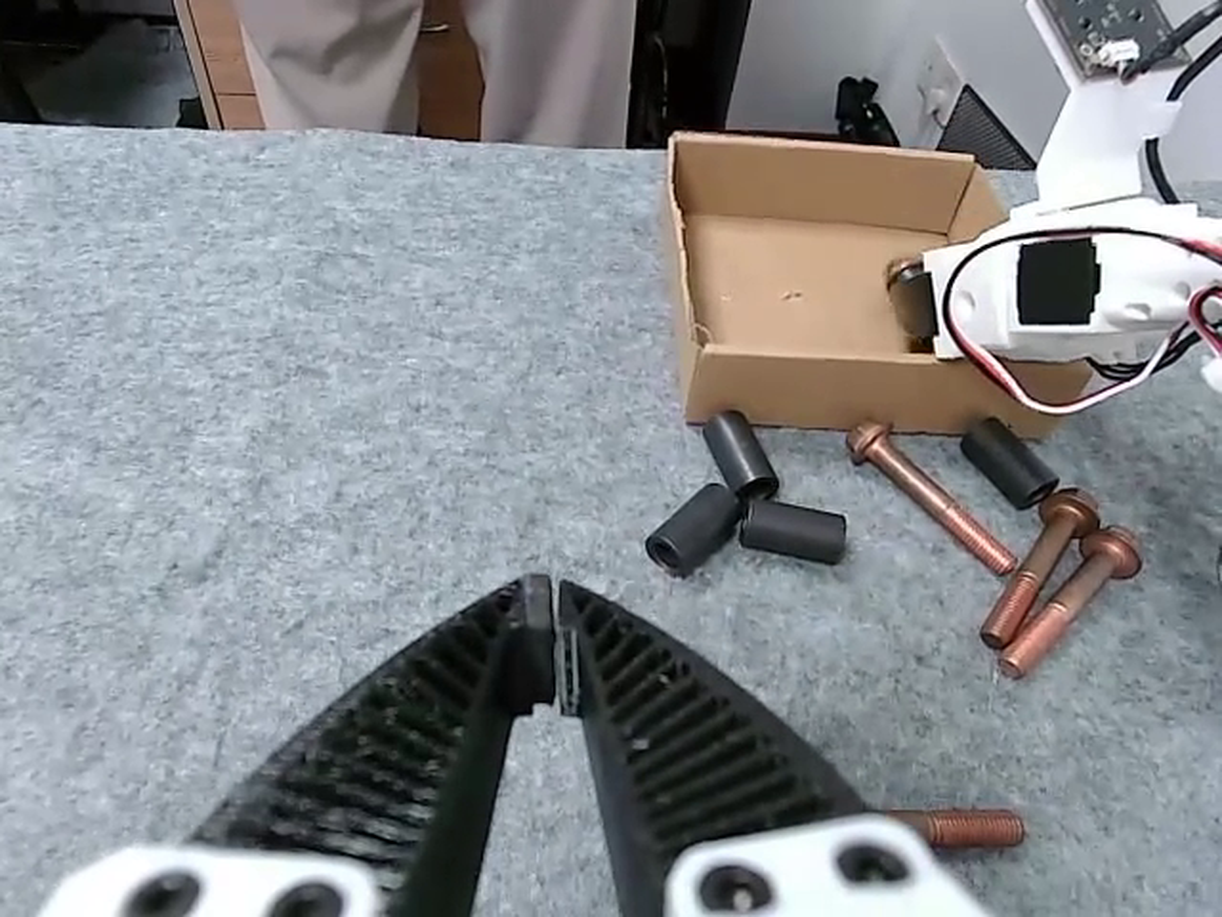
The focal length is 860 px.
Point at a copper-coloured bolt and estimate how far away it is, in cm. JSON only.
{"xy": [871, 444], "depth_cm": 32.2}
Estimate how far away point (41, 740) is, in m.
0.259
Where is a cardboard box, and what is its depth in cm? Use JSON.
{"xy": [787, 230], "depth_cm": 41.8}
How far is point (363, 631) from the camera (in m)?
0.281
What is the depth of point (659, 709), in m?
0.101
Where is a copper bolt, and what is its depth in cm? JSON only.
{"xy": [1110, 553], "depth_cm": 28.9}
